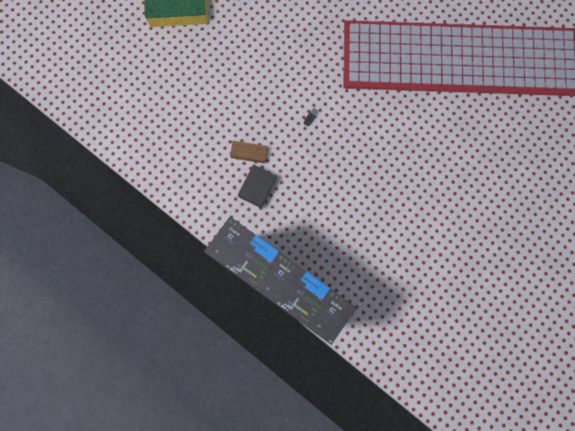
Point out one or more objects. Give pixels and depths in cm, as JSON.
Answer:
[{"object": "block", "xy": [249, 152], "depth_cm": 90.6}, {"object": "keyboard", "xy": [459, 57], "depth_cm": 93.8}, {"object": "box", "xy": [257, 186], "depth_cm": 88.6}]

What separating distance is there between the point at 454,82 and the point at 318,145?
0.897 feet

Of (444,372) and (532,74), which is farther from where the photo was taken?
(532,74)

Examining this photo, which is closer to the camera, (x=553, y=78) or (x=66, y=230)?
(x=553, y=78)

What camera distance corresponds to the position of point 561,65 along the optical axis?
3.078ft

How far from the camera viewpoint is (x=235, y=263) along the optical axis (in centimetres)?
61.9

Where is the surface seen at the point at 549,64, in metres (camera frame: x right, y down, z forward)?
(0.482, -0.279, 0.938)

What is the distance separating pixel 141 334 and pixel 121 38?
572 mm

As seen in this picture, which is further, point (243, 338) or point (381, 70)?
point (243, 338)

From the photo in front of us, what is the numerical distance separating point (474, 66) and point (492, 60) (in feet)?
0.124

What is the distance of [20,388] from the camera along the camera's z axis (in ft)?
1.703

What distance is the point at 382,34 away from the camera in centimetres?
94.3

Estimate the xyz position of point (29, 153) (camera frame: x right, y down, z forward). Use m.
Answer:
(-0.952, -0.227, 1.879)

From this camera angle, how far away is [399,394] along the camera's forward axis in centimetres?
86.9

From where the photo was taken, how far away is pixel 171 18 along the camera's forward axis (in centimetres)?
93.0

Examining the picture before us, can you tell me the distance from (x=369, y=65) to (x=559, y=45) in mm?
355

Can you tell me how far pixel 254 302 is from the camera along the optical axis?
181.4 cm

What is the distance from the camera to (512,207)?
0.917m
